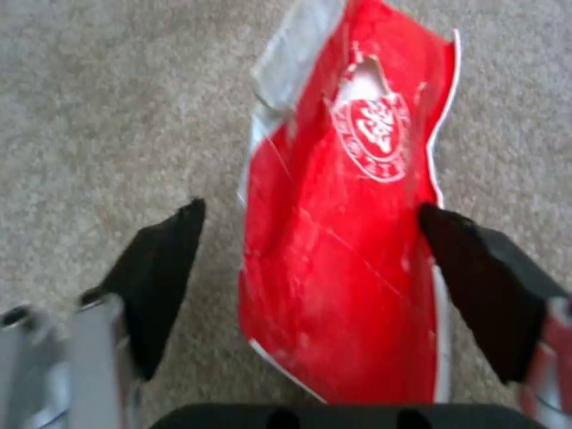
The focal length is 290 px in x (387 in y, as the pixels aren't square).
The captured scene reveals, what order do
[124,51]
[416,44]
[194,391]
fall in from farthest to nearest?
[124,51]
[416,44]
[194,391]

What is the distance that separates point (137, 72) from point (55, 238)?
87 mm

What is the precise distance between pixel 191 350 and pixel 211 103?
0.102 meters

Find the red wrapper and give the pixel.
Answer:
[346,238]

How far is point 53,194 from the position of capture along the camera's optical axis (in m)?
0.141

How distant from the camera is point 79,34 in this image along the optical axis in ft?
0.626

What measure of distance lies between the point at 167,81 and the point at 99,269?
0.301 feet

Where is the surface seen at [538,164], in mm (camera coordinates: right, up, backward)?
(132, 20, -150)

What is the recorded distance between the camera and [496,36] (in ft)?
0.636

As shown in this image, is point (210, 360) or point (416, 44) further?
point (416, 44)

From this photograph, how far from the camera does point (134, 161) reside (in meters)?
0.149

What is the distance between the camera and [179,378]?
0.373 ft

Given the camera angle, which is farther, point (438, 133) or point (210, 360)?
point (438, 133)

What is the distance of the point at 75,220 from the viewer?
135mm

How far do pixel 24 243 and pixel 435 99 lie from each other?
8.14 inches

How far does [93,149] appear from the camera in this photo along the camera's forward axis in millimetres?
152

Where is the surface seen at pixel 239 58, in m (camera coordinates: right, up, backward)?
(-0.029, 0.075, -0.182)

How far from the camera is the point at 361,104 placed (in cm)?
13.3
